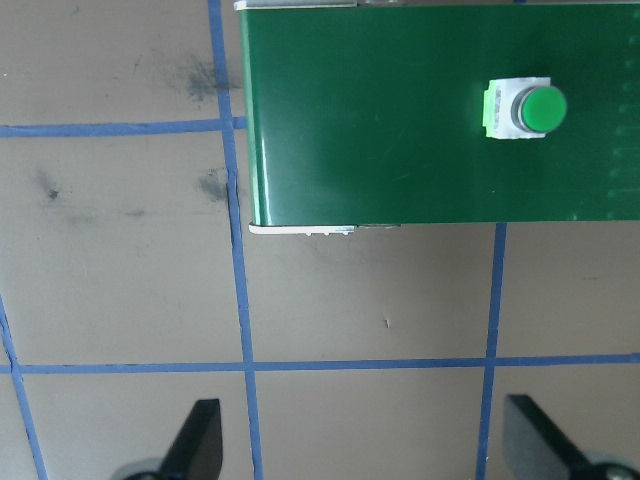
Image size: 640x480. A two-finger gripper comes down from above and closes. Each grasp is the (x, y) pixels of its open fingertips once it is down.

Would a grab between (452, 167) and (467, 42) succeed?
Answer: No

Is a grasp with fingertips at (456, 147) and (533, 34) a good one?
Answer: No

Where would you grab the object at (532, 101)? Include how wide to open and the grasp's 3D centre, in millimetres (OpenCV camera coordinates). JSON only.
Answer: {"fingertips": [[514, 154], [525, 59]], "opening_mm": 62, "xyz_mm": [130, -87, 310]}

